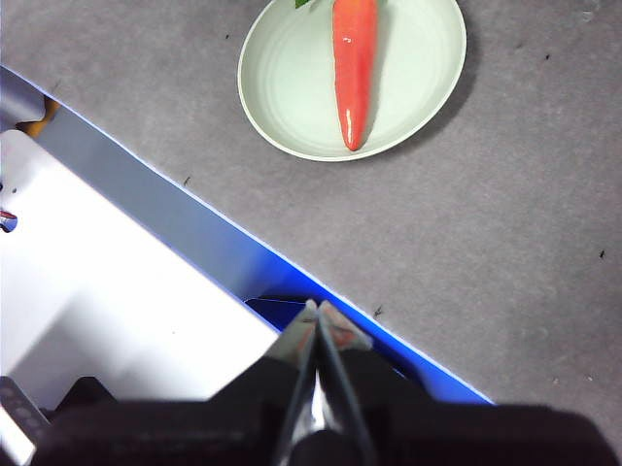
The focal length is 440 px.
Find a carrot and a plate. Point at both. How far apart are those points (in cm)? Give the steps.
Carrot: pixel (355, 16), depth ≈ 36.5 cm
Plate: pixel (286, 67), depth ≈ 41.9 cm
Difference across the image ≈ 6.5 cm
Depth difference = 41.9 - 36.5 = 5.4 cm
Total distance = sqrt(difference across the image^2 + depth difference^2) = sqrt(6.5^2 + 5.4^2) = 8.5 cm
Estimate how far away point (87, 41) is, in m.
0.499
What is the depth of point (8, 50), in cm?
53.2
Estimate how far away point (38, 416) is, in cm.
34.6
